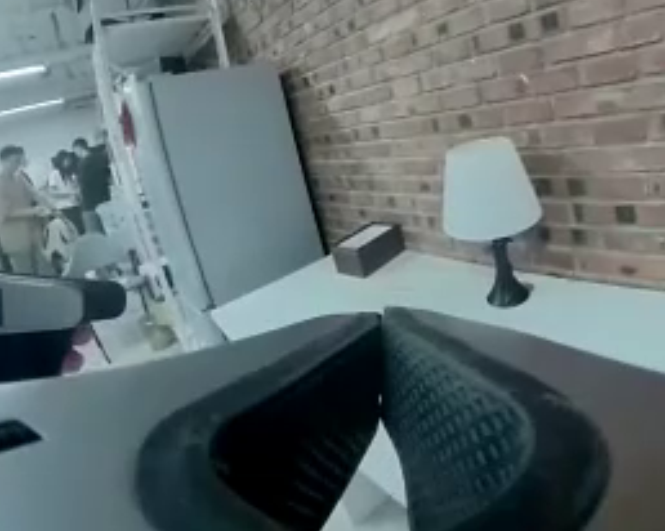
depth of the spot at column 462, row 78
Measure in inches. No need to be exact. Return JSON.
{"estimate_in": 32}

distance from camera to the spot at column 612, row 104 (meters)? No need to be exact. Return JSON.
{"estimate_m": 0.56}

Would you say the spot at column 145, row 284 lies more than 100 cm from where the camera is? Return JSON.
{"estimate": true}

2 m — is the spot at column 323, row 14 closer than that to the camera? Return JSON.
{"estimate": true}

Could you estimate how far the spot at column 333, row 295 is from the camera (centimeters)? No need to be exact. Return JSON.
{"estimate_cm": 115}

